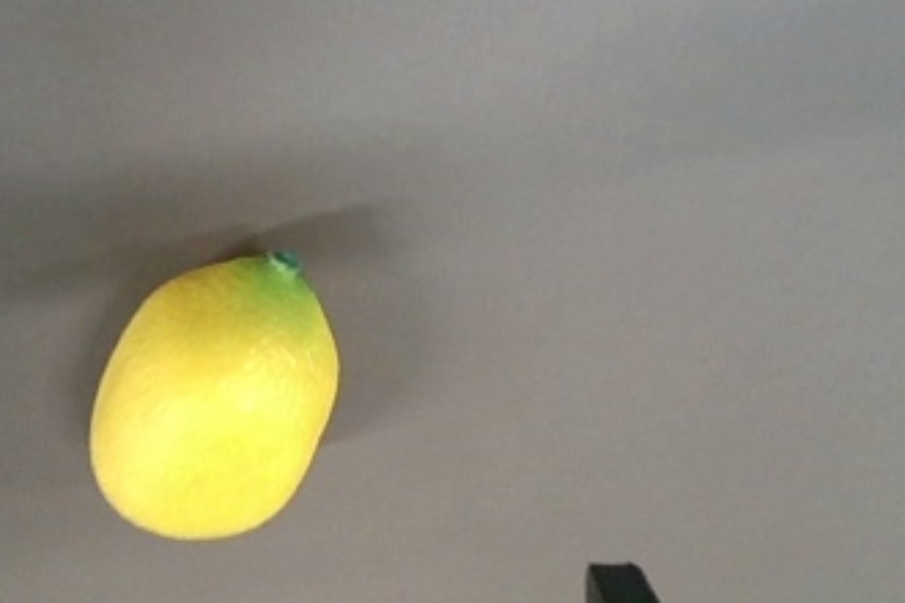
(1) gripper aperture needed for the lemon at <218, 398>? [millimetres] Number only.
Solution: 61
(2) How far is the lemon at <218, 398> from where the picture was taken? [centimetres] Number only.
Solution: 26.9
